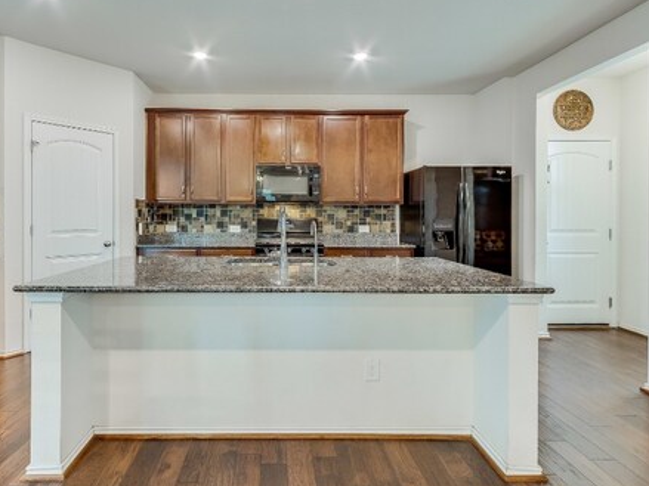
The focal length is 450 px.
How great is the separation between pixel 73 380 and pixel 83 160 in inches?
104

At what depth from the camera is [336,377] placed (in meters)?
2.43

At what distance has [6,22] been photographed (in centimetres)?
314

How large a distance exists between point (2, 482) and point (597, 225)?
5490mm

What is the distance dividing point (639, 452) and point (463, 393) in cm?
86

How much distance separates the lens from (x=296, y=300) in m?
2.37

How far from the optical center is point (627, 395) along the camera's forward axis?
3.23 m

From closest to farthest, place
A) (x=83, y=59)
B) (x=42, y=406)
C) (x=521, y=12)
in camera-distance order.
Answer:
(x=42, y=406), (x=521, y=12), (x=83, y=59)

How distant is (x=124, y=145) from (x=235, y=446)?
321cm

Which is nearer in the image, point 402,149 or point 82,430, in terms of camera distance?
point 82,430

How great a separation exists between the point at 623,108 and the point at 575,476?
4.17 m

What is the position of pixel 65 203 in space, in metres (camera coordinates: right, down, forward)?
(-2.35, -0.36, 3.87)

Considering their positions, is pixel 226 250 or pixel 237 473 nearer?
pixel 237 473

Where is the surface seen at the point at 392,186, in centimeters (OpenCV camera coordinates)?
(73, -63, 508)

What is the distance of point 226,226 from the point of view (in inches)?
202

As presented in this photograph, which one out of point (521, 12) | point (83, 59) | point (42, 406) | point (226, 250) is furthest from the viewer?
point (226, 250)

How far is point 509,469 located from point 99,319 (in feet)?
6.78

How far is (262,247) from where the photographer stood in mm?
4886

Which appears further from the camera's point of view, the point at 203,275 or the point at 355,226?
the point at 355,226

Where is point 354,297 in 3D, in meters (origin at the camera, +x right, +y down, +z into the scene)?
(0.14, 0.28, 2.39)

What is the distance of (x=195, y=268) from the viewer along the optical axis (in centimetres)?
243

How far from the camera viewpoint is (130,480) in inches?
76.8

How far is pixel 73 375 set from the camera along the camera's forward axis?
6.70 ft
